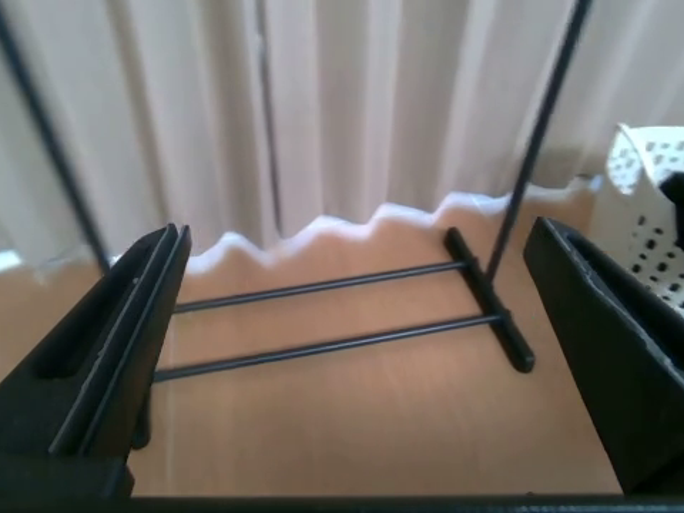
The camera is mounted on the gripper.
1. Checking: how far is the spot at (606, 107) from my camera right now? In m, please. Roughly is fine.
1.16m
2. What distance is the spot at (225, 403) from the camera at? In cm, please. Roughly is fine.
87cm
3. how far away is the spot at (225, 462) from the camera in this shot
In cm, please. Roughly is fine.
79cm
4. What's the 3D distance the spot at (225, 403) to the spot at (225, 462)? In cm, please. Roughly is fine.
11cm
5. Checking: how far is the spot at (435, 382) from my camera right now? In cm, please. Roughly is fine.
91cm
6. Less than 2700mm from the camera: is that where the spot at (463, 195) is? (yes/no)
yes
